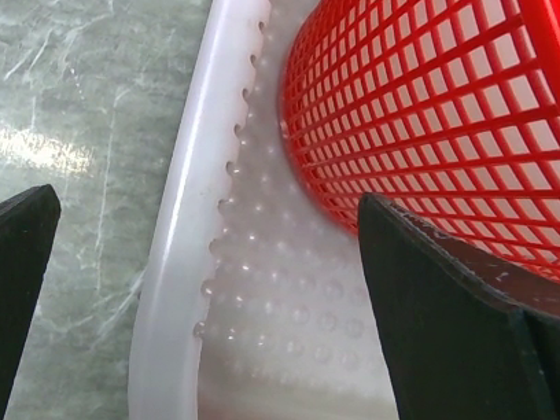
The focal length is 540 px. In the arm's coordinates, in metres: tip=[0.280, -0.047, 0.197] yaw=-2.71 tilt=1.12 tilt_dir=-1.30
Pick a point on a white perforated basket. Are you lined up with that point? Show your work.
White perforated basket: at (201, 217)
Where the gripper would land if lowered vertically: (197, 204)
Error right in the image ≈ 0.001 m
Error up in the image ≈ -0.004 m
Image right, in the arm's axes = (cos(yaw), sin(yaw)) = (cos(-2.71), sin(-2.71)) = (-0.908, -0.418)
Image up, in the arm's axes = (-sin(yaw), cos(yaw)) = (0.418, -0.908)
Move = error right × image right + error up × image up = 0.001 × (-0.908, -0.418) + (-0.004) × (0.418, -0.908) = (-0.003, 0.003) m
New position = tip + move = (0.280, -0.047) + (-0.003, 0.003) = (0.277, -0.044) m
Length of the move = √((-0.003)² + 0.003²) = 0.004 m
Lined up (within 0.02 m)? 0.004 < 0.02, so yes
